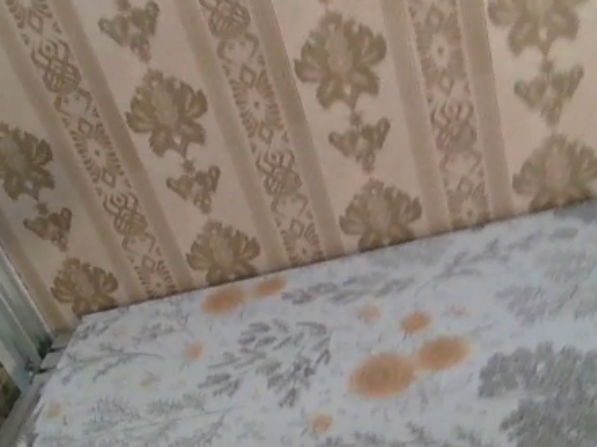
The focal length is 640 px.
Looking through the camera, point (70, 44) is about 49cm away.
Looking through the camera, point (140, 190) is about 54cm away.
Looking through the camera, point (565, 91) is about 49cm away.
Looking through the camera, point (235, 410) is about 42cm away.
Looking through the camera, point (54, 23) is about 48cm away.
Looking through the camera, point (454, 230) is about 54cm away.
